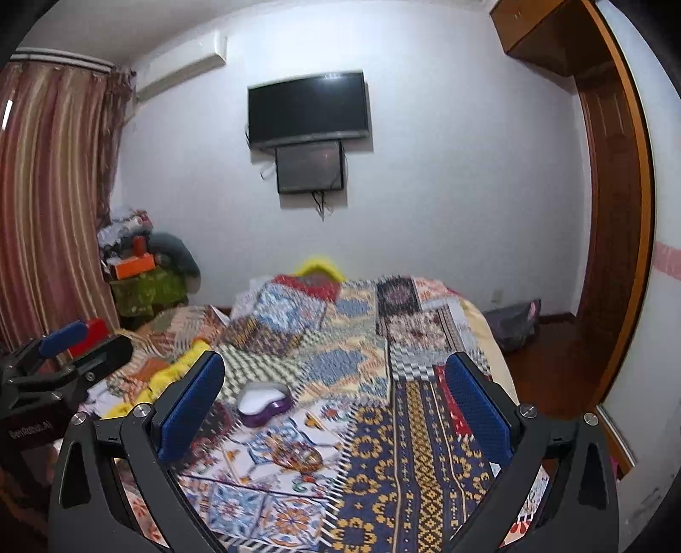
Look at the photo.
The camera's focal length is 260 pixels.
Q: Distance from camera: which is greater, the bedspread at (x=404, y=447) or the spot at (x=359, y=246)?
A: The spot at (x=359, y=246)
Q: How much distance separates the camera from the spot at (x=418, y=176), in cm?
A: 141.6 centimeters
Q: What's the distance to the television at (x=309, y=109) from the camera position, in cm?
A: 130.0 centimeters
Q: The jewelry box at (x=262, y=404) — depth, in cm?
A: 40.7 centimeters
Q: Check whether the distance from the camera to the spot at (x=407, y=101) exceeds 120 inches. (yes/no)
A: No
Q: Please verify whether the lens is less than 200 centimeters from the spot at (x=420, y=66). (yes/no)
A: Yes
